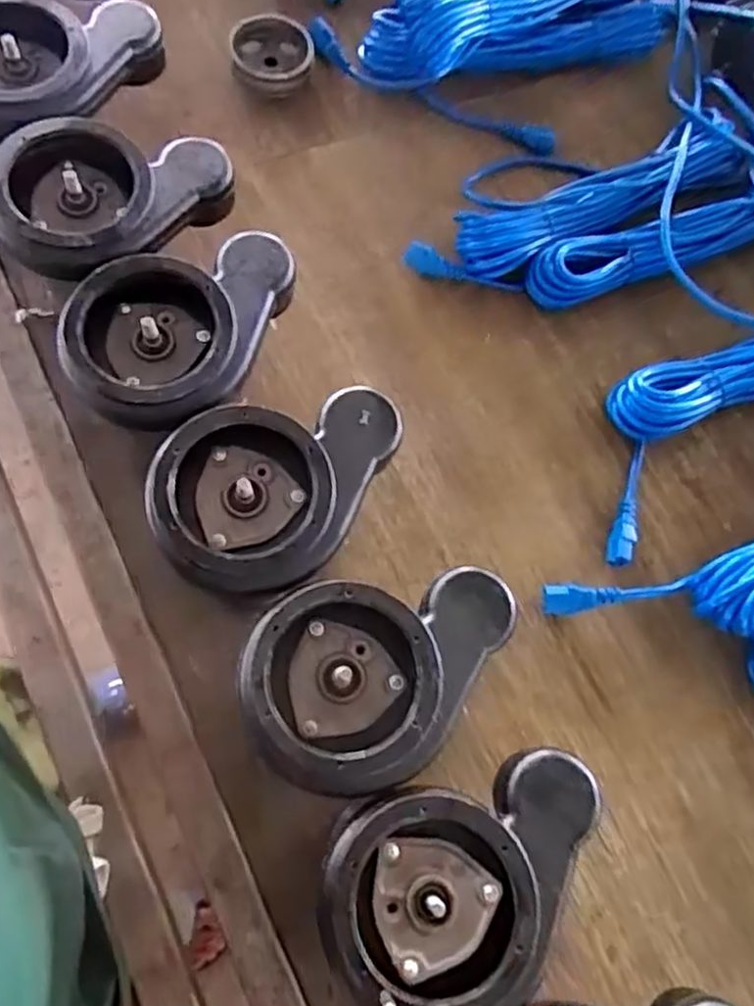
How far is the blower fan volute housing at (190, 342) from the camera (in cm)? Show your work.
Edges: (61, 311), (286, 309)
Actual size: about 15.0 cm
Apparent size = sqrt((286 - 61)^2 + (311 - 309)^2) = 225 px
Focal length: about 730 px
Distance from the camera = focal length * actual size / apparent size = 730 * 15.0 / 225 = 48.7 cm
